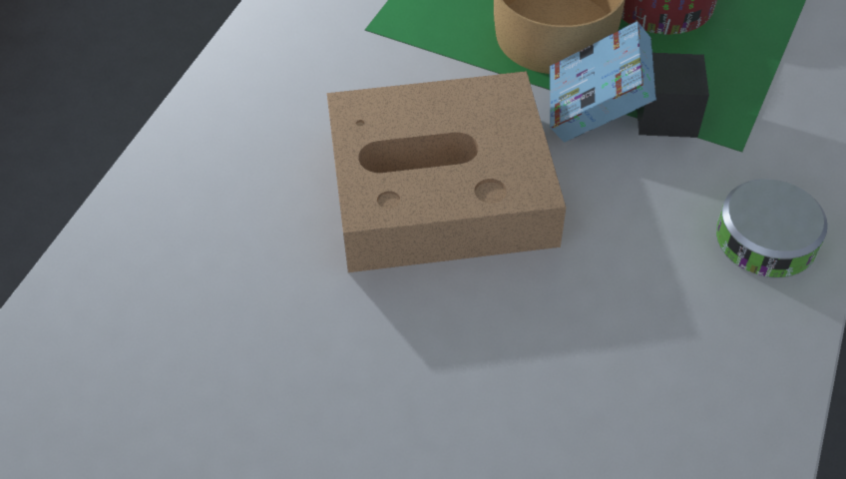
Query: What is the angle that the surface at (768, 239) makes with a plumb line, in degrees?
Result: 90°
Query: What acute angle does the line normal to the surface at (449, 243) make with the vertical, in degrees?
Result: 90°
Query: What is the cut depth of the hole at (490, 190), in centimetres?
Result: 0.5 cm
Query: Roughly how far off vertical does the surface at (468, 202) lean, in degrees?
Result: 90°
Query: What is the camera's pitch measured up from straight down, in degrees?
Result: 38°
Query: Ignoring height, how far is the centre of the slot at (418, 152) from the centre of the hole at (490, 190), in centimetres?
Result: 7.4 cm
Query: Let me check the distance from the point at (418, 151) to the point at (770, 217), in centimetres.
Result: 30.1 cm
